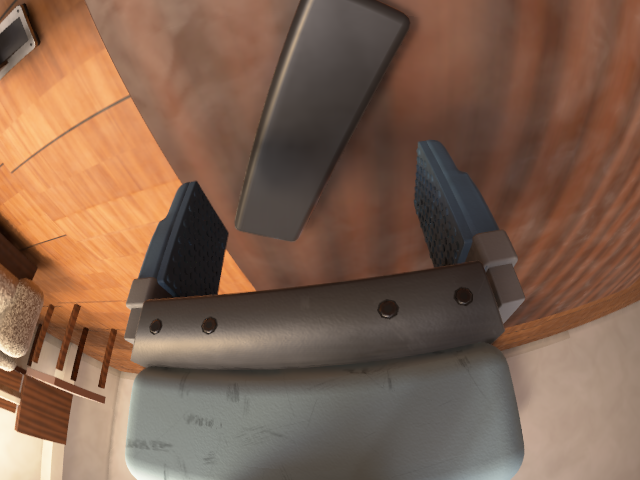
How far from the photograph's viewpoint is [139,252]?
94.0 centimetres

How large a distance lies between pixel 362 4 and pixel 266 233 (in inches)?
6.20

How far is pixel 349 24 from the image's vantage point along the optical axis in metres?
0.101

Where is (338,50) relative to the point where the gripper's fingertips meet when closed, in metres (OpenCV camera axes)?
(0.012, -0.062, -0.019)

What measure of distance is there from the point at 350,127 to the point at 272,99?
1.67 inches

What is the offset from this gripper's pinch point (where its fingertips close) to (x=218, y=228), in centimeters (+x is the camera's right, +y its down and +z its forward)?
(-4.5, 1.6, 0.7)

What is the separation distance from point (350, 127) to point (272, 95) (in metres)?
0.043

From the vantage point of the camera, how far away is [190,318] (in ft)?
0.228

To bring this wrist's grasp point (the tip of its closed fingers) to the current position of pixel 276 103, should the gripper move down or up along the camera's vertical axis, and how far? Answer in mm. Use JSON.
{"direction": "up", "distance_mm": 44}

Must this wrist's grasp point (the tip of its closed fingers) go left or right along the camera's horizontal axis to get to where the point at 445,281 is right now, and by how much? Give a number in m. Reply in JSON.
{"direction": "right", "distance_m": 0.033}

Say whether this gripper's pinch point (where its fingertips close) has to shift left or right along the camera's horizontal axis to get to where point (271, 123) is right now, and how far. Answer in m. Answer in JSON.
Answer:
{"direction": "left", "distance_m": 0.020}

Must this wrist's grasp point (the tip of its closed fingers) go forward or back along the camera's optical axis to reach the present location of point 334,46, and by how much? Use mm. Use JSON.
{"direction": "back", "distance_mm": 20}

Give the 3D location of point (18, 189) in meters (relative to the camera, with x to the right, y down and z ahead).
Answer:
(-1.075, -0.180, 0.638)

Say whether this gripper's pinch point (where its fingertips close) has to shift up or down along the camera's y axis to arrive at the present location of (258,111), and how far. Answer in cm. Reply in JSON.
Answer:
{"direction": "up", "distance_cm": 4.9}

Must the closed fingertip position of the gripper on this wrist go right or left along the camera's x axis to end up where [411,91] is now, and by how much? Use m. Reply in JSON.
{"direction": "right", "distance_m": 0.054}

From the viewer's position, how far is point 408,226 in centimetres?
22.9

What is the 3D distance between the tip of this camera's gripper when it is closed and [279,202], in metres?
0.059

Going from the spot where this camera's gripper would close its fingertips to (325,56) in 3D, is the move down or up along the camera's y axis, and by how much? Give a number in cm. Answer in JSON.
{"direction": "up", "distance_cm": 6.0}

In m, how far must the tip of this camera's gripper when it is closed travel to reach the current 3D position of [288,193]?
0.052

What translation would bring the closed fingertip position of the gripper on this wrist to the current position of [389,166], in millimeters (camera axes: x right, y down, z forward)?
(49, -25, 53)
